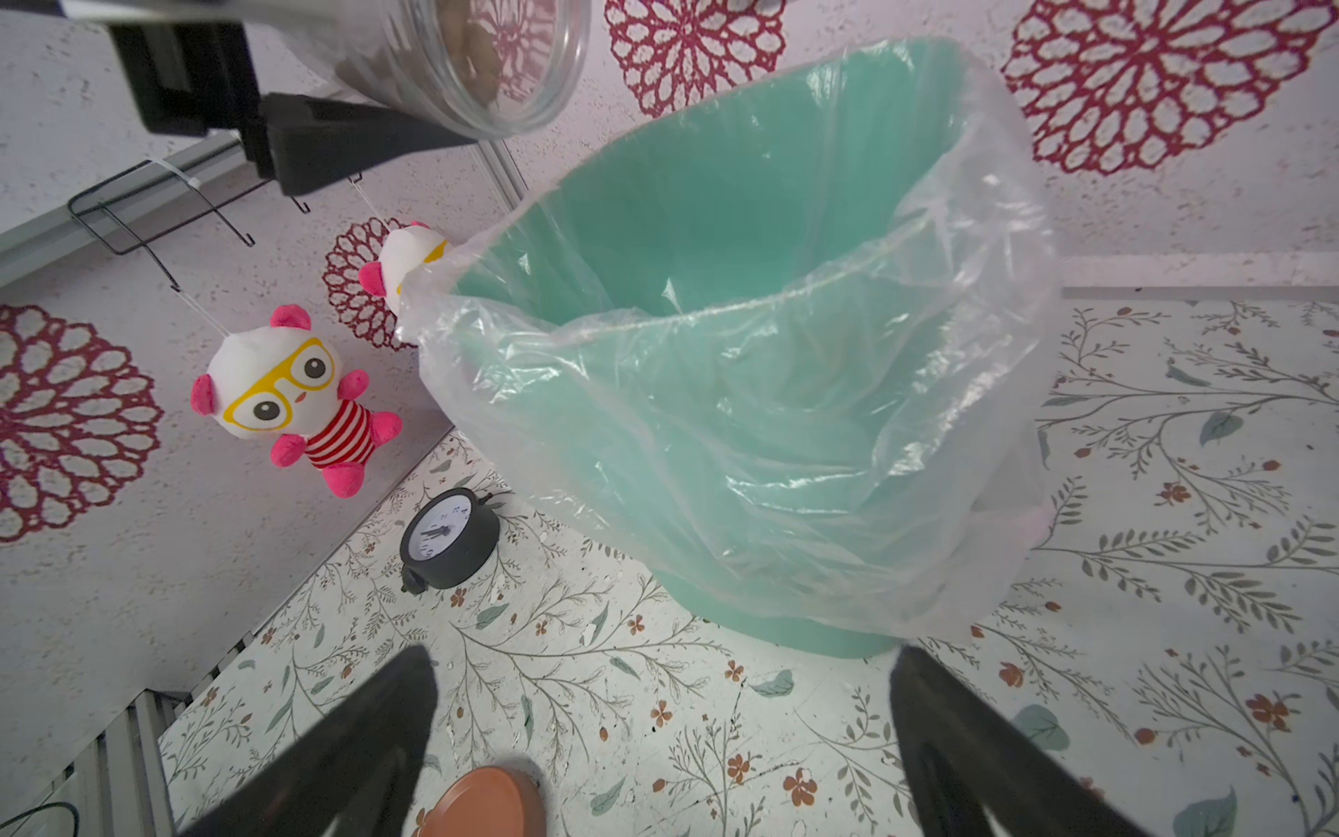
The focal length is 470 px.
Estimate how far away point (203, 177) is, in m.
0.486
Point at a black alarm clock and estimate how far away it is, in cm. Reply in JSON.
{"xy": [448, 542], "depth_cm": 45.1}
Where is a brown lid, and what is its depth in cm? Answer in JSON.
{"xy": [490, 803], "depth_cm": 29.5}
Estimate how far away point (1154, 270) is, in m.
0.411
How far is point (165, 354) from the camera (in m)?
0.504
